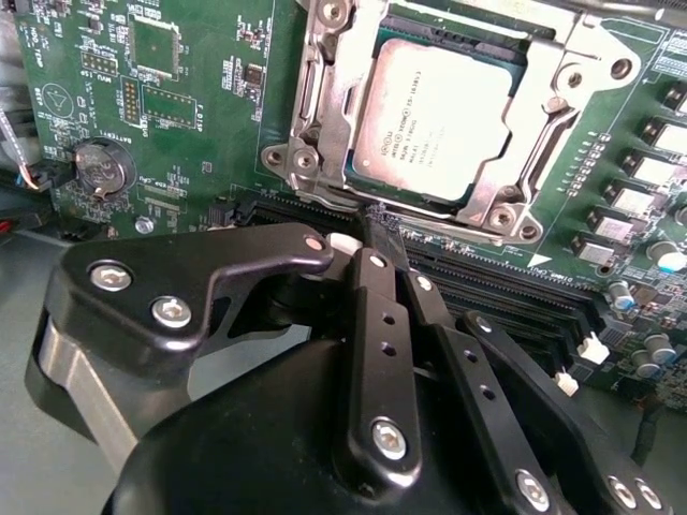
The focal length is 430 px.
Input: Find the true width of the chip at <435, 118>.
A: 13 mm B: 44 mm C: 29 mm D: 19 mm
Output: B: 44 mm
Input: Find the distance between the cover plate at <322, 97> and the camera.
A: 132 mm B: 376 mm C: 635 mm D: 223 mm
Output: A: 132 mm
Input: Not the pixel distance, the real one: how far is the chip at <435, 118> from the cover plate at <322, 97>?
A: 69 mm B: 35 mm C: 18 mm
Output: B: 35 mm
